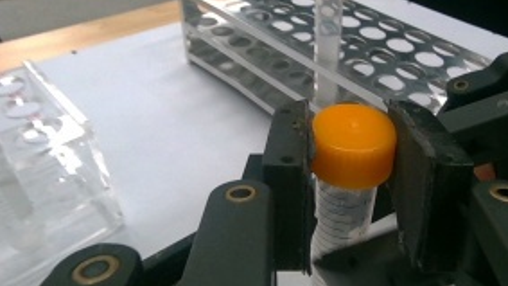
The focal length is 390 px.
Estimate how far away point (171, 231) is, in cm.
22.3
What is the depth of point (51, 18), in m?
1.384
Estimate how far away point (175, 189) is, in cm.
24.7
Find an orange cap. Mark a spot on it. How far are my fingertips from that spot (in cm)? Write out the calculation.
Where the fingertips would meet: pixel (343, 134), depth: about 11.2 cm
Orange cap: pixel (354, 132), depth: about 9.4 cm
Ahead = object depth - fingertip depth = 9.4 - 11.2 = -1.8 cm
Right of the fingertips: about 0.1 cm
Down from the fingertips: about -0.1 cm
Straight-line distance = sqrt(ahead^2 + right^2 + down^2) = sqrt((-1.8)^2 + 0.1^2 + (-0.1)^2) = 1.8 cm
